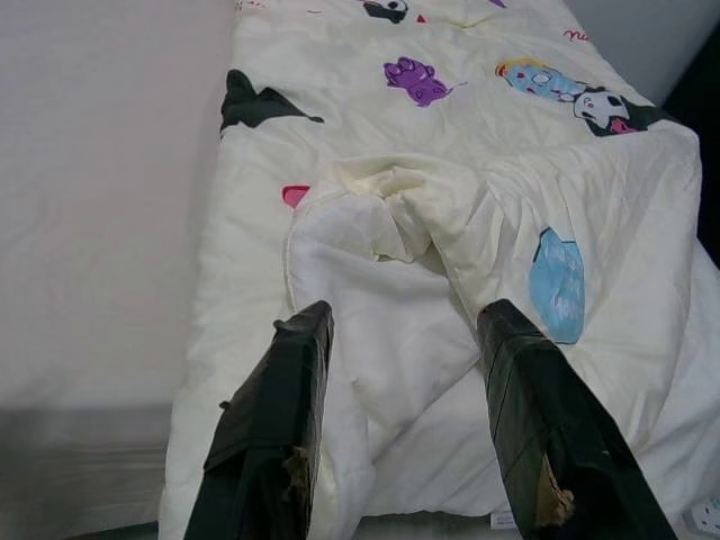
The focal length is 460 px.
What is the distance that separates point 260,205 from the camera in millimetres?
407

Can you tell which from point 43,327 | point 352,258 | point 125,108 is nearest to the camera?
point 352,258

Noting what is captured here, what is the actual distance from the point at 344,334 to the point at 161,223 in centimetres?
27.5

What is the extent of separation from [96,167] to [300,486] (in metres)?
0.532

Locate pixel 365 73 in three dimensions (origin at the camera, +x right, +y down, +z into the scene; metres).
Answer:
(0.007, -0.246, 0.589)

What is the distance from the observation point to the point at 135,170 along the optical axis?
498mm

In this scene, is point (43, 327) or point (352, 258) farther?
point (43, 327)

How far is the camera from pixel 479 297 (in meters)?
0.313

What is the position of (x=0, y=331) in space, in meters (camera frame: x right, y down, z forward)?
(-0.294, 0.055, 0.371)

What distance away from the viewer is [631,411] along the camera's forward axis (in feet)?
1.082

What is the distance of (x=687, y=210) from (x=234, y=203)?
44.1 centimetres

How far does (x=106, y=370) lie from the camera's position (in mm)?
358

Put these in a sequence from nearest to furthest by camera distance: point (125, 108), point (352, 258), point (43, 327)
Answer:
point (352, 258), point (43, 327), point (125, 108)

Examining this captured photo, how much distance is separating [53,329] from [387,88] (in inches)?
17.68

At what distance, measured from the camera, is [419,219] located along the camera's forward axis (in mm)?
311

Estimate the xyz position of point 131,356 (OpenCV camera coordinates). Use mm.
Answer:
(-185, 74, 366)

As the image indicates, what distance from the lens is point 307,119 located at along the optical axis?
1.653 ft

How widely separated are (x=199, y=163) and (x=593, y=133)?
48.6cm

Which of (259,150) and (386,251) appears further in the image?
(259,150)

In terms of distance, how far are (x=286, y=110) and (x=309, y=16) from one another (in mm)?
236

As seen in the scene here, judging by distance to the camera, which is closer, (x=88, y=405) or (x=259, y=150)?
(x=88, y=405)

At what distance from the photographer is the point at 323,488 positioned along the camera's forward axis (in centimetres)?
24.2

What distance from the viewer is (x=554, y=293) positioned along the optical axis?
1.090ft
